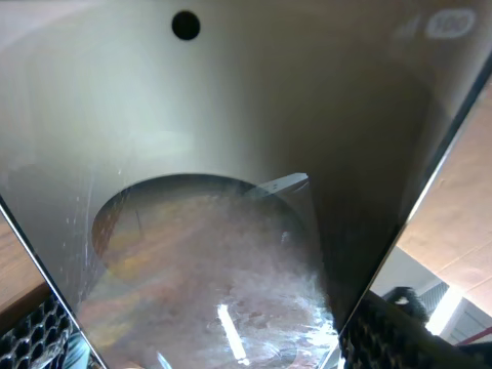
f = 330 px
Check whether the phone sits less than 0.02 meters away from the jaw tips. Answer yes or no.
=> No
